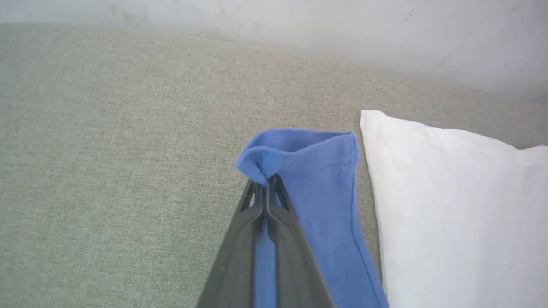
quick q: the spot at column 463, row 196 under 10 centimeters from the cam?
nope
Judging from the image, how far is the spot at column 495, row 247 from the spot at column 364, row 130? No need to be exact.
Somewhere around 16 centimeters.
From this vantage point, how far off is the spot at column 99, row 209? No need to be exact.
The spot at column 99, row 209 sits about 15 centimeters away.
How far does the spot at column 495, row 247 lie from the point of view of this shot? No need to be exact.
Somewhere near 18 centimeters.
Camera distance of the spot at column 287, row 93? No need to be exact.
22 centimeters or so.
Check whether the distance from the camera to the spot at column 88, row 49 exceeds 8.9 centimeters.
yep
